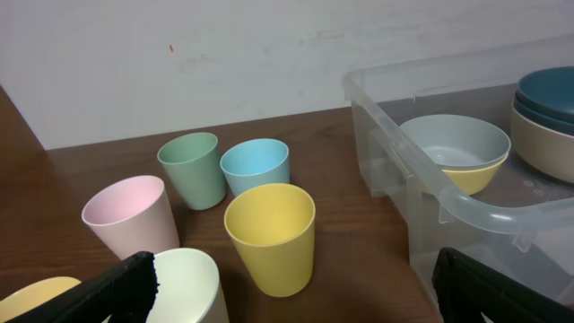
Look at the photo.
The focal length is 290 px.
(1) In this gripper-camera view, which is farther from the fingertips: the dark blue bowl @ (544,92) or the yellow bowl @ (47,288)?
Solution: The dark blue bowl.
(2) Which side of the frame should the beige bowl @ (543,144) be slid toward to align with the gripper?
Solution: Left.
(3) Name the horizontal side of the gripper, as seen in the picture, where the yellow cup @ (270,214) is.
Solution: Left.
(4) To land on the dark blue bowl @ (544,92), should the beige bowl @ (543,144) move up or down on screen?
Solution: Up.
